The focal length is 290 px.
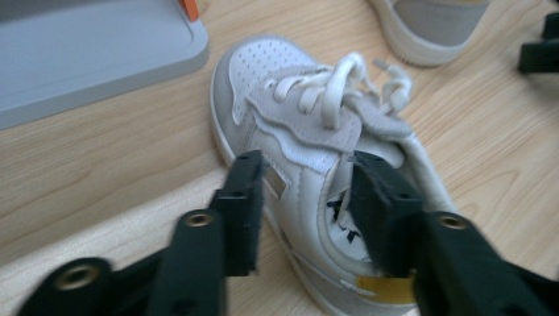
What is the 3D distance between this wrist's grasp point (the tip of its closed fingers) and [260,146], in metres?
0.022

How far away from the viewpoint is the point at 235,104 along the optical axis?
137mm

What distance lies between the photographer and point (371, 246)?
8.2cm

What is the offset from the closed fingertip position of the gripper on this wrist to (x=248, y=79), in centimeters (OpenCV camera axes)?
(-2.5, -4.5, 2.7)

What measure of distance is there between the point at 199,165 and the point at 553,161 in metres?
0.248

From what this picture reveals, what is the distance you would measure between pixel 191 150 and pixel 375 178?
111mm

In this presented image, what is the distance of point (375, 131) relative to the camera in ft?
0.339

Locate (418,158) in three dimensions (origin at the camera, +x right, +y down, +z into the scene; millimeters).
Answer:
(56, 0, 113)

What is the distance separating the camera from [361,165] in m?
0.088

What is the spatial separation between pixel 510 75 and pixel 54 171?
13.14 inches

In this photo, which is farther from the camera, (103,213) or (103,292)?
(103,213)

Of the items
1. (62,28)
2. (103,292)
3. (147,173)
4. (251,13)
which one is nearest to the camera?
(103,292)

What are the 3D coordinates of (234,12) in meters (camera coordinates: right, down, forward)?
(-0.034, -0.110, 0.216)

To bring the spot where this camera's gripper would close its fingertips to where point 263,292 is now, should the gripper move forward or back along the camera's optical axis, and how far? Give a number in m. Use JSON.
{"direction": "forward", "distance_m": 0.023}

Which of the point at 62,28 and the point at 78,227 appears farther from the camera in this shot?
the point at 62,28

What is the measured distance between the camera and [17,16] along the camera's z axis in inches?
6.74

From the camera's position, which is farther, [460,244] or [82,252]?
[82,252]

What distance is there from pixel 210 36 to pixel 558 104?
0.283m

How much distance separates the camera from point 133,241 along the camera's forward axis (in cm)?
13.7

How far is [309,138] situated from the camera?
104 mm

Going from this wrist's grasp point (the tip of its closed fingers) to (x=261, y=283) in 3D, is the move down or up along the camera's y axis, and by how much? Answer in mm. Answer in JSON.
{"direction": "down", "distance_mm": 54}

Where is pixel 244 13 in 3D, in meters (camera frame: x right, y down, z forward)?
(-0.026, -0.110, 0.217)

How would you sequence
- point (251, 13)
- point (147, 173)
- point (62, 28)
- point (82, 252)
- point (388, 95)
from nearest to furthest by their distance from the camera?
point (388, 95) < point (82, 252) < point (147, 173) < point (62, 28) < point (251, 13)

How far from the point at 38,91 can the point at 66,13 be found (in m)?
0.061

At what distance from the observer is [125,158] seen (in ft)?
0.504

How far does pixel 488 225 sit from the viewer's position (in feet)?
0.569

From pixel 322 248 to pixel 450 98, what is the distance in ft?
0.595
